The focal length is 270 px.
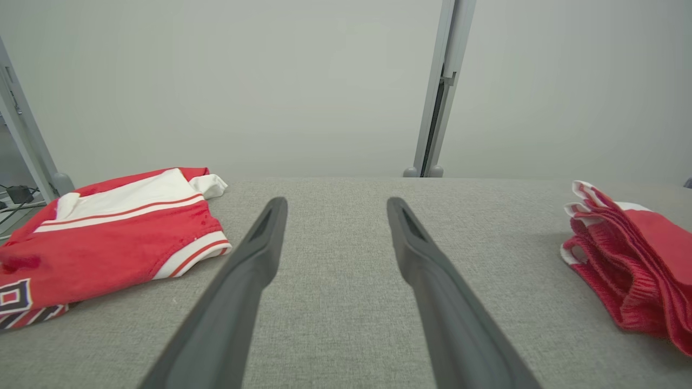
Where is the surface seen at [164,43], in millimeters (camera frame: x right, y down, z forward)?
(-400, -321, 570)

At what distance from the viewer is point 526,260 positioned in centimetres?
26.0

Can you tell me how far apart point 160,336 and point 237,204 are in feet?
0.600

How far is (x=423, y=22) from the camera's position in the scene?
0.603m

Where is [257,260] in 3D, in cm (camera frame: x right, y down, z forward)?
(-2.4, 2.1, 7.4)

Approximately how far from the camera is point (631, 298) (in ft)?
0.605

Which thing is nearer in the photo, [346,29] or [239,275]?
[239,275]

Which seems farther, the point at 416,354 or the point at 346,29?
the point at 346,29

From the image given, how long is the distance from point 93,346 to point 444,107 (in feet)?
2.558

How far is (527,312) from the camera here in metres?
0.209

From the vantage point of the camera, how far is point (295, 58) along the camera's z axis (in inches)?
24.21

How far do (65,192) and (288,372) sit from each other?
2.968 feet

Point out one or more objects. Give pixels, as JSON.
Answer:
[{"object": "garment", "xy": [643, 253]}]

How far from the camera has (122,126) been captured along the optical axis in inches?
25.35

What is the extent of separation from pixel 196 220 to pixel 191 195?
43mm

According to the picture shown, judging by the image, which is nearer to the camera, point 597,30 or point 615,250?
point 615,250

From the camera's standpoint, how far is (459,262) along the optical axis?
25.6 cm

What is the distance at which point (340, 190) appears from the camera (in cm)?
39.3
